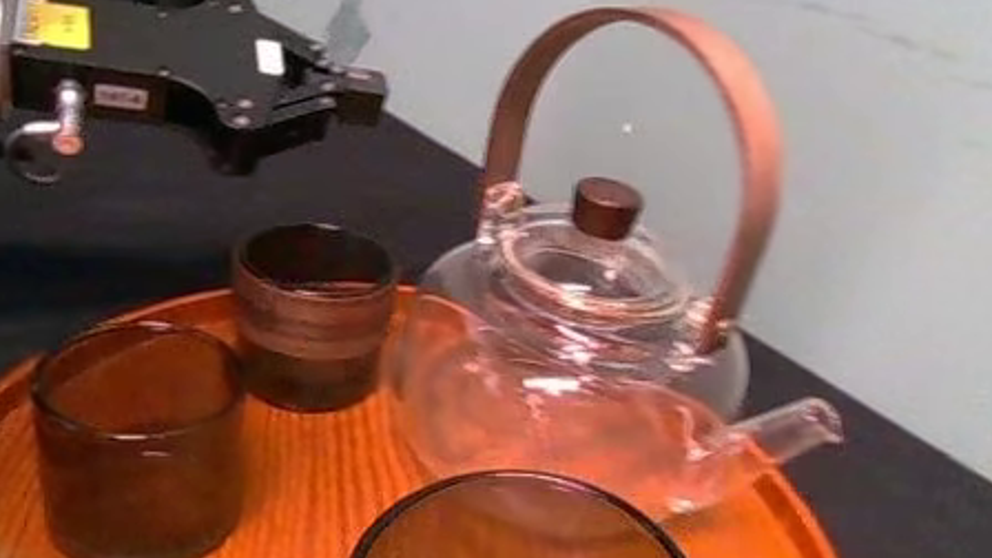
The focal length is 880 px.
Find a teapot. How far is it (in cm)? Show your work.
Position in the image: (554, 348)
Opposite edges: (405, 310), (769, 233)
Apparent span = √((769 − 405)² + (310 − 233)²) = 372 px
Real span ≈ 14.3 cm
Depth = focal length × real span ÷ apparent span = 880 × 14.3 ÷ 372 = 33.8 cm
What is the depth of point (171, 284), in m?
0.464
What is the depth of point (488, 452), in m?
0.327
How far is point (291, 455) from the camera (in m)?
0.358
